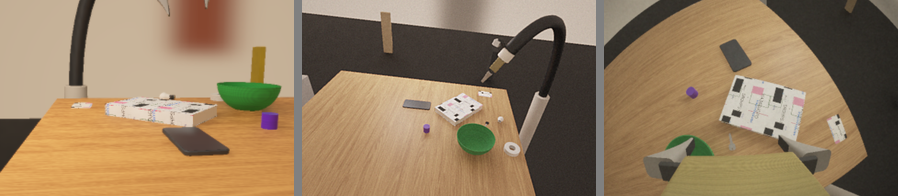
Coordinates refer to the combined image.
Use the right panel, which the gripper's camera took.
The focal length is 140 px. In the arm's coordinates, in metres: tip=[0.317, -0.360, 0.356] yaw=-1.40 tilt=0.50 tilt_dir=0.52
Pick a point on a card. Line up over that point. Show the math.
Card: pixel (837, 128)
Spot straight below the gripper: (751, 147)
Error right in the image ≈ 0.285 m
Error up in the image ≈ 0.030 m
Image right, in the arm's axes = (cos(yaw), sin(yaw)) = (cos(-1.40), sin(-1.40)) = (0.170, -0.985)
Image up, in the arm's axes = (-sin(yaw), cos(yaw)) = (0.985, 0.170)
Move = error right × image right + error up × image up = 0.285 × (0.170, -0.985) + 0.030 × (0.985, 0.170) = (0.078, -0.276) m
Goal = tip + move = (0.317, -0.360) + (0.078, -0.276) = (0.395, -0.636) m
Length of the move = √(0.078² + (-0.276)²) = 0.287 m
Lined up before moving (within 0.02 m)? 0.287 ≥ 0.02, so no
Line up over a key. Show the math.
Key: pixel (732, 143)
Spot straight below the gripper: (751, 147)
Error right in the image ≈ -0.056 m
Error up in the image ≈ 0.014 m
Image right, in the arm's axes = (cos(yaw), sin(yaw)) = (cos(-1.40), sin(-1.40)) = (0.170, -0.985)
Image up, in the arm's axes = (-sin(yaw), cos(yaw)) = (0.985, 0.170)
Move = error right × image right + error up × image up = -0.056 × (0.170, -0.985) + 0.014 × (0.985, 0.170) = (0.004, 0.058) m
Goal = tip + move = (0.317, -0.360) + (0.004, 0.058) = (0.321, -0.302) m
Length of the move = √(0.004² + 0.058²) = 0.058 m
Lined up before moving (within 0.02 m)? 0.058 ≥ 0.02, so no
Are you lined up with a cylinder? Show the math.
Cylinder: pixel (691, 93)
Spot straight below the gripper: (751, 147)
Error right in the image ≈ -0.183 m
Error up in the image ≈ 0.184 m
Image right, in the arm's axes = (cos(yaw), sin(yaw)) = (cos(-1.40), sin(-1.40)) = (0.170, -0.985)
Image up, in the arm's axes = (-sin(yaw), cos(yaw)) = (0.985, 0.170)
Move = error right × image right + error up × image up = -0.183 × (0.170, -0.985) + 0.184 × (0.985, 0.170) = (0.150, 0.212) m
Goal = tip + move = (0.317, -0.360) + (0.150, 0.212) = (0.467, -0.148) m
Length of the move = √(0.150² + 0.212²) = 0.260 m
Lined up (within 0.02 m)? 0.260 ≥ 0.02, so no
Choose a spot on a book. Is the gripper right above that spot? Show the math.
Book: pixel (763, 108)
Spot straight below the gripper: (751, 147)
Error right in the image ≈ 0.046 m
Error up in the image ≈ 0.109 m
Image right, in the arm's axes = (cos(yaw), sin(yaw)) = (cos(-1.40), sin(-1.40)) = (0.170, -0.985)
Image up, in the arm's axes = (-sin(yaw), cos(yaw)) = (0.985, 0.170)
Move = error right × image right + error up × image up = 0.046 × (0.170, -0.985) + 0.109 × (0.985, 0.170) = (0.115, -0.027) m
Goal = tip + move = (0.317, -0.360) + (0.115, -0.027) = (0.432, -0.387) m
Length of the move = √(0.115² + (-0.027)²) = 0.118 m
Lined up (within 0.02 m)? 0.118 ≥ 0.02, so no
